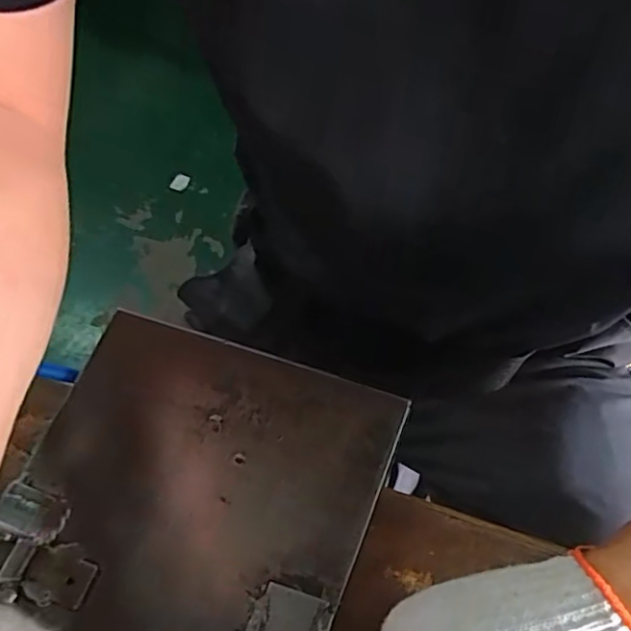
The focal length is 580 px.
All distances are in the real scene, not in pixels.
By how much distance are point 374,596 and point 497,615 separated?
9.5cm

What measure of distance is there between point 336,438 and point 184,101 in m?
1.300

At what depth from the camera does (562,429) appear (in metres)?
0.371

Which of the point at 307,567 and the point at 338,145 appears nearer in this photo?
the point at 307,567

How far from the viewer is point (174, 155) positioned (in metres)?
1.444

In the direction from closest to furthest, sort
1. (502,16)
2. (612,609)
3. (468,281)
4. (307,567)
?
(612,609) → (502,16) → (307,567) → (468,281)

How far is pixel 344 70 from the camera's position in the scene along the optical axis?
0.858ft

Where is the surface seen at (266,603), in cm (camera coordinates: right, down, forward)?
(-2.2, 13.1, 25.1)

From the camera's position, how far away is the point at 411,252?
33.2cm

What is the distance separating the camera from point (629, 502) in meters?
0.340

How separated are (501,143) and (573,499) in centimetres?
22.3

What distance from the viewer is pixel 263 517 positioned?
10.81 inches

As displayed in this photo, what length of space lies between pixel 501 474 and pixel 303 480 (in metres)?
0.170

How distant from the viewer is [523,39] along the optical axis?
0.220m

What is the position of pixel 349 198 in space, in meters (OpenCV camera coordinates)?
(0.021, -0.057, 0.321)

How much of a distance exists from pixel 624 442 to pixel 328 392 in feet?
0.729

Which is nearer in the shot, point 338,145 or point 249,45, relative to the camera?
point 249,45

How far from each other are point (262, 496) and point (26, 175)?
0.548 ft

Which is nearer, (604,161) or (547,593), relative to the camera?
(547,593)

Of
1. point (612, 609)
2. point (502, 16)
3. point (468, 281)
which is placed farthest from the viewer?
point (468, 281)

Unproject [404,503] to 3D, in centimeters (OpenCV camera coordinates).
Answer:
(4.5, 9.6, 27.9)

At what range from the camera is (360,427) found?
0.934ft

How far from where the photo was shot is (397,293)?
1.259 feet
